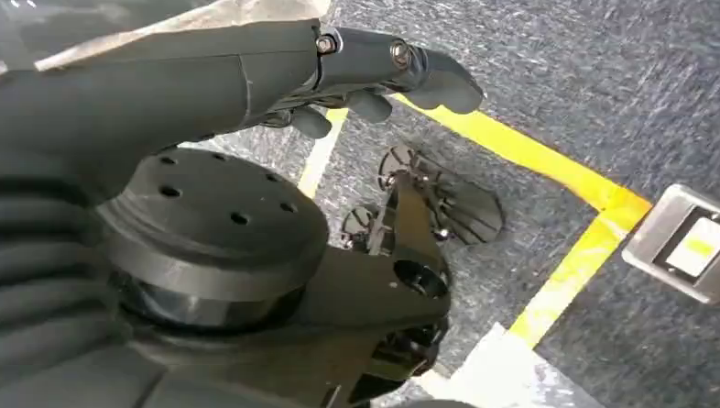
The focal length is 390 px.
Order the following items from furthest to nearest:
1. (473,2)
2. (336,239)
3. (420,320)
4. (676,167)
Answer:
1. (336,239)
2. (473,2)
3. (676,167)
4. (420,320)

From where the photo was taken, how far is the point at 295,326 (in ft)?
0.641

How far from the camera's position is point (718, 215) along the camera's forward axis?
0.456 meters

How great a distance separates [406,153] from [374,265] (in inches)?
16.45

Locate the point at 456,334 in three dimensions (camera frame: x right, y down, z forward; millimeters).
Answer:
(168, 226, 675)

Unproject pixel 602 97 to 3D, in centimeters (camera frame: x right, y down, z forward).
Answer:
(32.4, -14.2, 51.2)

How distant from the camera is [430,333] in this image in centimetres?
27.3

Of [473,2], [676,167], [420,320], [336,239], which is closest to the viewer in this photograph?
[420,320]

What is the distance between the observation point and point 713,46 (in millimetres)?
443

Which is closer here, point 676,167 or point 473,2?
point 676,167

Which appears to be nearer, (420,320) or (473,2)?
(420,320)

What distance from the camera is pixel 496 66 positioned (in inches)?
23.14

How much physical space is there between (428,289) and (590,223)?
0.358 meters

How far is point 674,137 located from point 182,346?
57.5 cm

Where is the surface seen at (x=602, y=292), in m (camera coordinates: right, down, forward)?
(0.340, 0.123, 0.537)

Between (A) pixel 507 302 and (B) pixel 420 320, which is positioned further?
(A) pixel 507 302

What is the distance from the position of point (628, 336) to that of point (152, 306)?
600 millimetres

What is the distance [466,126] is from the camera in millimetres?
625

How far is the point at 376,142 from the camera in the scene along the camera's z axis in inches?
28.58

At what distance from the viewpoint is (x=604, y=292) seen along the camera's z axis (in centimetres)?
53.6

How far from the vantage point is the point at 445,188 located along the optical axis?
0.645 meters

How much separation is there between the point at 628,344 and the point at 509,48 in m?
0.453

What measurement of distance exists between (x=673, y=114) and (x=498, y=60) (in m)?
0.238
